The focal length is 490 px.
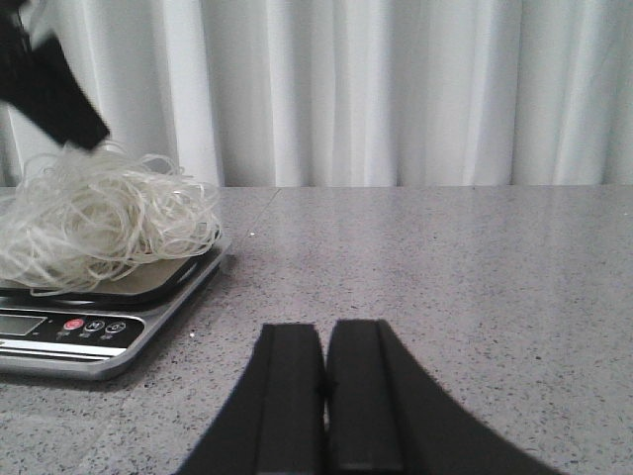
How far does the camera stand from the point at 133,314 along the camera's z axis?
0.33 m

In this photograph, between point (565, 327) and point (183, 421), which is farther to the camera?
point (565, 327)

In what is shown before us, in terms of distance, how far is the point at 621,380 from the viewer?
291 millimetres

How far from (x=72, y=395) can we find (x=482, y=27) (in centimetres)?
60.3

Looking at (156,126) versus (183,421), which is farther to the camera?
(156,126)

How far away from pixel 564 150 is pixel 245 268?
1.585ft

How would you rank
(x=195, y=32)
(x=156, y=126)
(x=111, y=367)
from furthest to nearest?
(x=156, y=126)
(x=195, y=32)
(x=111, y=367)

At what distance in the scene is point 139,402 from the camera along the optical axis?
0.28 metres

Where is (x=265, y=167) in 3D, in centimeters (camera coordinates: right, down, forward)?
(-7.6, -9.2, 77.1)

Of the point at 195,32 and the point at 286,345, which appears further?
the point at 195,32

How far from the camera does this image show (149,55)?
0.74m

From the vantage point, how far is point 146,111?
0.77 meters

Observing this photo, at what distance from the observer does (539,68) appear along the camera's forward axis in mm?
651

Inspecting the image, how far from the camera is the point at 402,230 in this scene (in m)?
0.54

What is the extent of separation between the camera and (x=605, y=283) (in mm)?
407

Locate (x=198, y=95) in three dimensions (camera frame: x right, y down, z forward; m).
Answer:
(-0.170, -0.193, 0.724)

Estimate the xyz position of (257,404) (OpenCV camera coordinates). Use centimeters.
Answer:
(-0.9, 2.9, 7.9)

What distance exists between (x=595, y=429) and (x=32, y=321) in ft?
1.13

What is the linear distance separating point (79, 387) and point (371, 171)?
1.682 ft

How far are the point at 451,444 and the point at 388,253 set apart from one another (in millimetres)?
413

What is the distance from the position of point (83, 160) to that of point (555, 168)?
60.4 centimetres

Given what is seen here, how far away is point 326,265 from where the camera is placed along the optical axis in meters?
0.45

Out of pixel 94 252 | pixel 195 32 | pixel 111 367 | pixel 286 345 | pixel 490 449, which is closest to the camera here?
pixel 490 449
